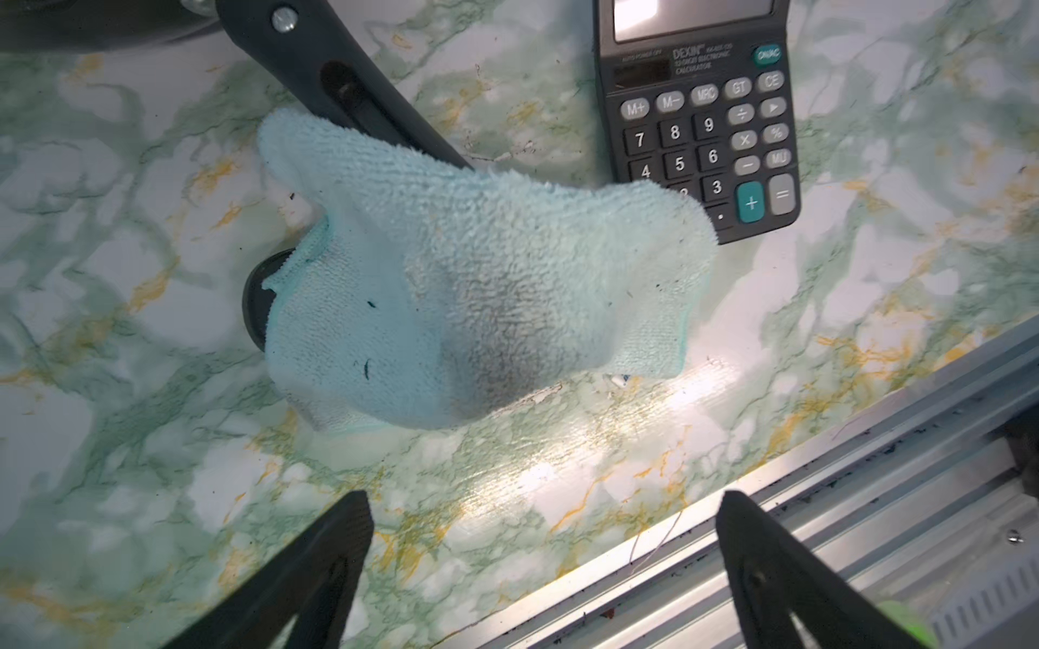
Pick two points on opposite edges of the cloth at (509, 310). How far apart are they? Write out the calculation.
Physical span ≈ 21.0 cm
Endpoints: (284, 264), (684, 346)
Span in the image = √((684 − 284)² + (346 − 264)²) = 408 px
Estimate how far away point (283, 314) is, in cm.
17.0
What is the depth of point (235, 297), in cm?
20.7
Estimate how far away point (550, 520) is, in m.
0.226
